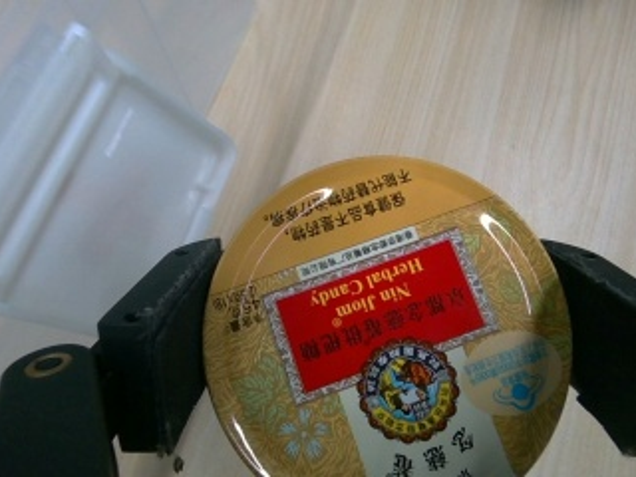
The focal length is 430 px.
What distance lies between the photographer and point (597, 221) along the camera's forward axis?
191 mm

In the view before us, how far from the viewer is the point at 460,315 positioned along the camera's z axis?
76 mm

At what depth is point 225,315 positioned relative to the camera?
3.10 inches

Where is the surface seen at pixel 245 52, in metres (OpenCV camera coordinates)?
(-0.036, -0.092, 0.215)

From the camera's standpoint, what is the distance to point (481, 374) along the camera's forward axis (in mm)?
75

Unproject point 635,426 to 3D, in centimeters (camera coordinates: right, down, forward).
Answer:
(5.1, 3.0, 6.7)

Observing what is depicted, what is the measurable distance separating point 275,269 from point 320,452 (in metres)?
0.033

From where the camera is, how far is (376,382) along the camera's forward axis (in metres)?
0.075

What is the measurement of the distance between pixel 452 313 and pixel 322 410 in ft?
0.094

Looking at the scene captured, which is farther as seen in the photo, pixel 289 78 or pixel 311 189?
pixel 289 78

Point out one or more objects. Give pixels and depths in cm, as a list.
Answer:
- round gold candy tin (386,328): 7.6 cm

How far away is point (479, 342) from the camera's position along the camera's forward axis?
7.5 centimetres

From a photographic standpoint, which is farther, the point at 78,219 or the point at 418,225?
the point at 78,219

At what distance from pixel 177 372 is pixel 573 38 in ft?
0.814

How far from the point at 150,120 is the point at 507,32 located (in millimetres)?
189

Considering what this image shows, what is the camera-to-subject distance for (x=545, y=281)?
7.7cm

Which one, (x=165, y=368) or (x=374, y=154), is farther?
(x=374, y=154)

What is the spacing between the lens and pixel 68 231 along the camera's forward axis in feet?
0.365
